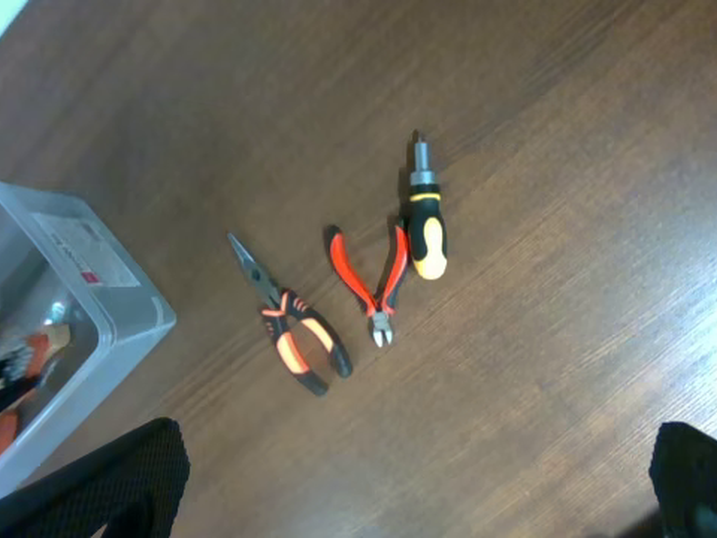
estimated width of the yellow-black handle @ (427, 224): 1.2 inches
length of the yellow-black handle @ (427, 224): 2.9 inches
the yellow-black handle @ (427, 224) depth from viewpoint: 15.1 inches
